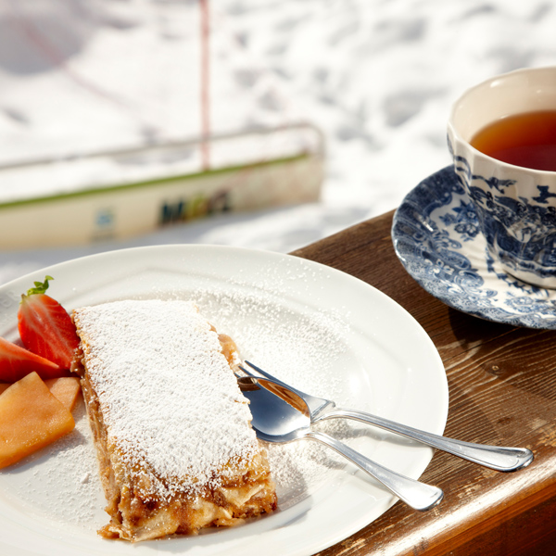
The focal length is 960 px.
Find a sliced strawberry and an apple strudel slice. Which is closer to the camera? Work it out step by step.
Sliced strawberry: pixel (46, 326), depth ≈ 48.7 cm
Apple strudel slice: pixel (168, 421), depth ≈ 41.6 cm
Comparison: 41.6 < 48.7
Closer to the camera: apple strudel slice
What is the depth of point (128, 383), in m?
0.436
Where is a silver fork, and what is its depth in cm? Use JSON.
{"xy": [420, 435], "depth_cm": 41.5}
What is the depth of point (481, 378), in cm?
48.5
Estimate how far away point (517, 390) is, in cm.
47.7
